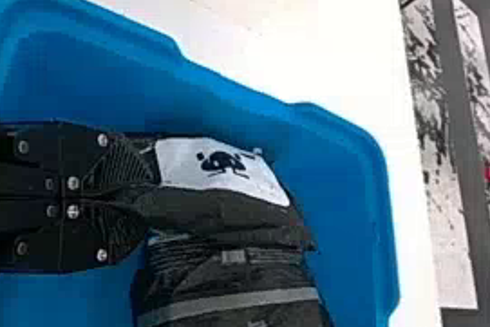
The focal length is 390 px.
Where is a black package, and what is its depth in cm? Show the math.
Pixel: (228, 309)
Edges: (135, 320), (312, 281)
Size in pixels = √((312 − 135)² + (320 − 281)²) = 181 px
Real size ≈ 10.7 cm
Depth = focal length × real size / size in pixels = 390 × 10.7 / 181 = 23.1 cm
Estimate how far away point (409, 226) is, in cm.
41.0
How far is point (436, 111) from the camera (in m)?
2.21
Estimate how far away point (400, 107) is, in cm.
46.3
